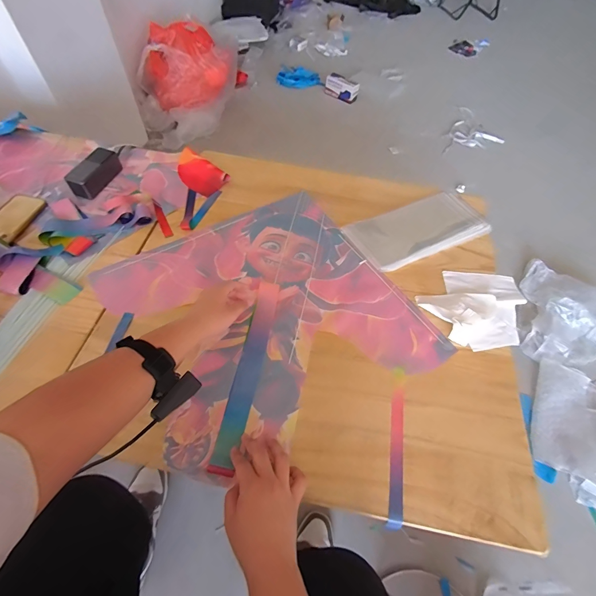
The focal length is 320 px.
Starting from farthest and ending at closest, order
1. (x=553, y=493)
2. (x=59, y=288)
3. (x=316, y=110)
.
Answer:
1. (x=316, y=110)
2. (x=553, y=493)
3. (x=59, y=288)

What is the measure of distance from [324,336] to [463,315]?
27.5cm

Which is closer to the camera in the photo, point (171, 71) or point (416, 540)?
point (416, 540)

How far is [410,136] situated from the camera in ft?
6.178

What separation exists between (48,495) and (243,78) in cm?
233.3

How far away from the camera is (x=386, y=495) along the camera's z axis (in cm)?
47.4

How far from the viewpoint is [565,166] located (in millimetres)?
1777

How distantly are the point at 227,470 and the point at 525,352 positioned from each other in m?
1.141

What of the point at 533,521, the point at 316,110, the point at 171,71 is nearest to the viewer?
the point at 533,521

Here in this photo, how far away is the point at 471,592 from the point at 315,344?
78.1cm

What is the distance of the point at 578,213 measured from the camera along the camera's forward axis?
5.332 feet

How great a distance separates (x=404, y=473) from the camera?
495 millimetres

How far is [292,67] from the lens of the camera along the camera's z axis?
225.4 centimetres

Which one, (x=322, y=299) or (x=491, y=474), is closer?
(x=491, y=474)

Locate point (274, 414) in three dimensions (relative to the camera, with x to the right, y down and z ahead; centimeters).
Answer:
(-3.9, 19.1, 53.0)

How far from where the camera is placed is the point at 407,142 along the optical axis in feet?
6.148

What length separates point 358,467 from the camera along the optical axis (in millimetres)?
502

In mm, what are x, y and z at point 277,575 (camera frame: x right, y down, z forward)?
(-23, 308, 358)

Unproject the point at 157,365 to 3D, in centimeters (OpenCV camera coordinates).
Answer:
(-17.8, 8.5, 41.0)

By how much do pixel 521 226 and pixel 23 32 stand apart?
7.802ft

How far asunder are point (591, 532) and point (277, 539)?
1.003m

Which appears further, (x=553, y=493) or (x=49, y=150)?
(x=553, y=493)

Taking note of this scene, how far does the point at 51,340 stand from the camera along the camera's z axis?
1.841 feet
